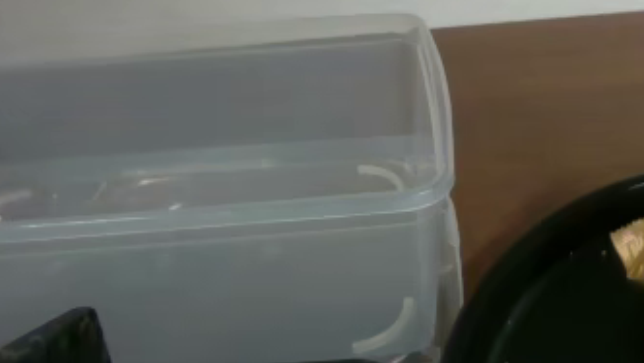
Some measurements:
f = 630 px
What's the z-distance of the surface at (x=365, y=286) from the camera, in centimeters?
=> 26.5 centimeters
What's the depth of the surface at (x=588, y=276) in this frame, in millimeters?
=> 319 millimeters
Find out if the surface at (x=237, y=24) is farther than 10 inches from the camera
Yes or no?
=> yes
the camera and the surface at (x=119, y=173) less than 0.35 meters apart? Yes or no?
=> no
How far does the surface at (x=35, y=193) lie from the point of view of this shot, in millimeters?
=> 448 millimeters
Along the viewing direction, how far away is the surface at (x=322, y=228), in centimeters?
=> 23.4 centimeters
